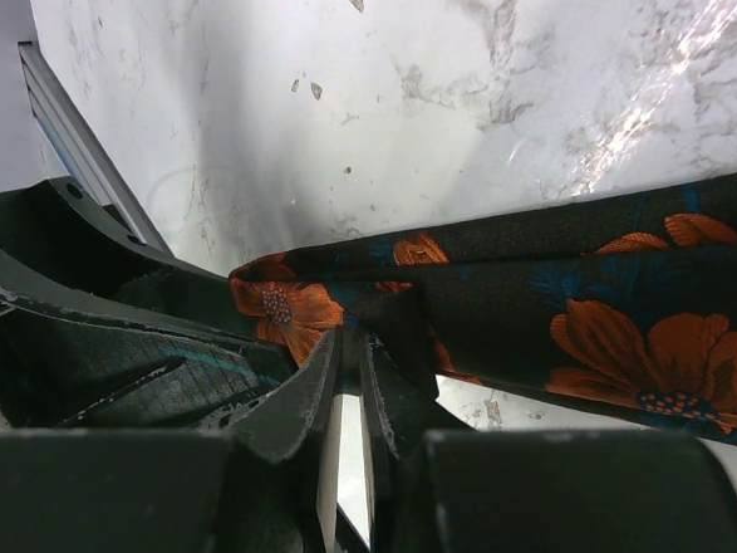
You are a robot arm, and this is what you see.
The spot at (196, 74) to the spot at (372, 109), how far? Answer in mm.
Around 113 mm

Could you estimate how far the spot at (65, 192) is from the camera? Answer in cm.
Around 19.9 cm

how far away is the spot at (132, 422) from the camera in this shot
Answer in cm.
Around 16.2 cm

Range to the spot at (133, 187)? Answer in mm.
Around 339 mm

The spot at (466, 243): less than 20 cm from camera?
Yes

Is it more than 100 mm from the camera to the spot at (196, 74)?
Yes

